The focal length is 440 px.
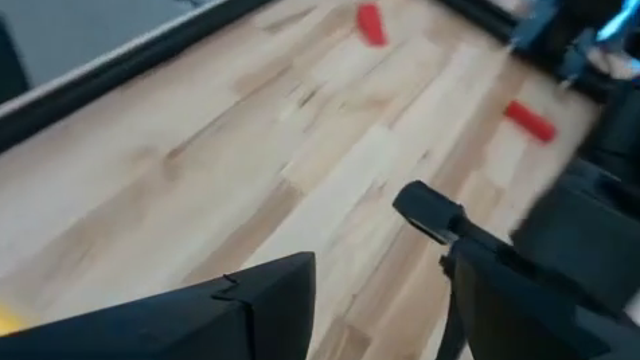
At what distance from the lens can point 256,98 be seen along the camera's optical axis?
1.683 feet

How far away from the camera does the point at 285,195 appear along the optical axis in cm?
44.6

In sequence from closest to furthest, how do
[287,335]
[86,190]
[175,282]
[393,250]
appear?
1. [287,335]
2. [175,282]
3. [86,190]
4. [393,250]

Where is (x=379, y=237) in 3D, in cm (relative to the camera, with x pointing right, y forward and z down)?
(6.2, 44.4, 5.9)

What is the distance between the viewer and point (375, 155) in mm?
509

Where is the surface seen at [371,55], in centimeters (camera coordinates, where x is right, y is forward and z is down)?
(7.4, 61.5, -17.4)

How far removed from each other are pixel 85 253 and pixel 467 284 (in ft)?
1.167

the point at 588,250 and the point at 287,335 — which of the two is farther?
the point at 588,250

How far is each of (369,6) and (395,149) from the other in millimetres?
250

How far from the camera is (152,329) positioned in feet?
0.174

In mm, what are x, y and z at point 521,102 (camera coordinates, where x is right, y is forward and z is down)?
(302, 640, -116)

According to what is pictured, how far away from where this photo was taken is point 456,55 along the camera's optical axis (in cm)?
66.7

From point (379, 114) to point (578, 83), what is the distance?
383mm

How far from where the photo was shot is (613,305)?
154mm

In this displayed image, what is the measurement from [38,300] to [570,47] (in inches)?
30.71

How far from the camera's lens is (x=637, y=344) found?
0.058 meters

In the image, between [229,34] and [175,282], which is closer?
[175,282]

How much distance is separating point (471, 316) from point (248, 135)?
0.410 m

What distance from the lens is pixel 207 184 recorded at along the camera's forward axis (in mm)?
432

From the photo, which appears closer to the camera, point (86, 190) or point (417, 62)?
point (86, 190)

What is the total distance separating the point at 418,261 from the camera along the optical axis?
43.9cm

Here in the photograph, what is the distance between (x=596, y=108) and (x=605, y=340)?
759 mm

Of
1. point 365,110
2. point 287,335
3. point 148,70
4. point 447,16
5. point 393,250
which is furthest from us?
point 447,16
